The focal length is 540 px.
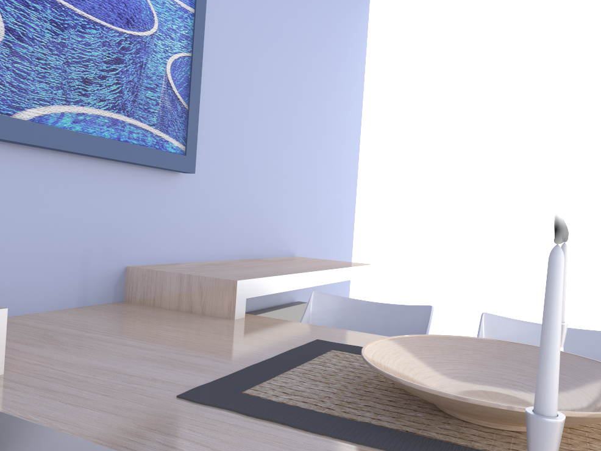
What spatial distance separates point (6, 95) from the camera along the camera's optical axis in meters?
1.38

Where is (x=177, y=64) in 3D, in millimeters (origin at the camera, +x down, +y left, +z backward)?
(-581, 445, -1951)

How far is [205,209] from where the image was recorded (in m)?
2.27

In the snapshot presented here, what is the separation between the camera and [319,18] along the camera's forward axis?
3124 mm

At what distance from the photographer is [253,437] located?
785 millimetres

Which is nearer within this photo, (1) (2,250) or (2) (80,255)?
(1) (2,250)

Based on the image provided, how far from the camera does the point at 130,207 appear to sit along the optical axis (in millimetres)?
1885

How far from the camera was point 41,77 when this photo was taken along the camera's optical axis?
1466mm

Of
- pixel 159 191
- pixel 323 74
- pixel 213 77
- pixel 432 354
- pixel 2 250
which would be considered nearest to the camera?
pixel 432 354

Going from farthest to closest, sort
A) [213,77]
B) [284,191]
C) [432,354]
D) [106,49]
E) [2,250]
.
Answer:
[284,191]
[213,77]
[106,49]
[2,250]
[432,354]

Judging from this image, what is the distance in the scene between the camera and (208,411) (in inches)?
34.6

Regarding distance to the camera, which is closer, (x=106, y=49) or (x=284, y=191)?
(x=106, y=49)

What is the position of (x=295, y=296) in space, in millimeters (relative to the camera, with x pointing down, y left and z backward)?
(405, 26, -3078)

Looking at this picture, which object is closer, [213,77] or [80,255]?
[80,255]

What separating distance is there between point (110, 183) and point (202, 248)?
1.87 feet

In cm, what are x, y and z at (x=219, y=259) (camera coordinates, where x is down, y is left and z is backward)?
(15, 36, -238)

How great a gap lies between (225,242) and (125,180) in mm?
657

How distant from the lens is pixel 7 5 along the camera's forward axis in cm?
137

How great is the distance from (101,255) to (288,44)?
1.58m

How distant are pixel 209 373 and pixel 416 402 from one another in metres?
0.41

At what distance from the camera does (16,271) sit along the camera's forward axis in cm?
151

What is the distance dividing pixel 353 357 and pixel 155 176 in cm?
108

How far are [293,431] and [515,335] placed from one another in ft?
3.59
